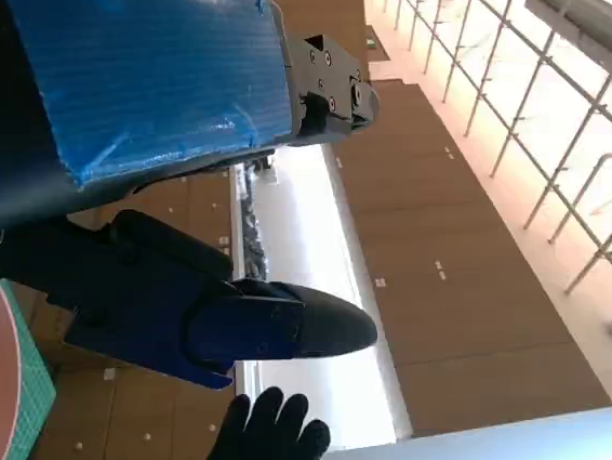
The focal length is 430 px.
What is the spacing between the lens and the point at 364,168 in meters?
2.906

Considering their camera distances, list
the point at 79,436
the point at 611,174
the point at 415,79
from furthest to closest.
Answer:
the point at 415,79 > the point at 611,174 > the point at 79,436

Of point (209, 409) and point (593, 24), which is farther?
point (593, 24)

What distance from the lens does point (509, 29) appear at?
11.275 feet

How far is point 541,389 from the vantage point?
5.450 ft

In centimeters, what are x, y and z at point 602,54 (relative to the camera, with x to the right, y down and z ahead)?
(187.7, -110.8, 268.7)

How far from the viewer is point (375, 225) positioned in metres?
2.487

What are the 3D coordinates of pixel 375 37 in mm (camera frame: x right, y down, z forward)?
(759, -2095, 4652)

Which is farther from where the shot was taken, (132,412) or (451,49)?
(451,49)

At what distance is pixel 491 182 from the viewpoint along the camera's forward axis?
3.166 m

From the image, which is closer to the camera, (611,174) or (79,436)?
(79,436)

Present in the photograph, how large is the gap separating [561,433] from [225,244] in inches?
76.34

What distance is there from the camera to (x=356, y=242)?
2.455m

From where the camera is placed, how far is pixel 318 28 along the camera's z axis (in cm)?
363.3

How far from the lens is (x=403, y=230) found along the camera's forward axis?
2.419 metres

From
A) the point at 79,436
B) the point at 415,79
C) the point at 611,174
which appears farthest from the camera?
the point at 415,79

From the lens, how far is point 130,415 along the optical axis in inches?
73.62

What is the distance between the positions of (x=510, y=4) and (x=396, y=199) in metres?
2.135

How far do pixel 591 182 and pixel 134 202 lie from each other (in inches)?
117.11

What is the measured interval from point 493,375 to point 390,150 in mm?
1736

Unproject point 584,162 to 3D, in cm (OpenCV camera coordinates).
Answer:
(183.3, -44.1, 278.0)

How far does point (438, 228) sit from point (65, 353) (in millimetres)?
2009

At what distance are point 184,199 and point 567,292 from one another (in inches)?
95.44
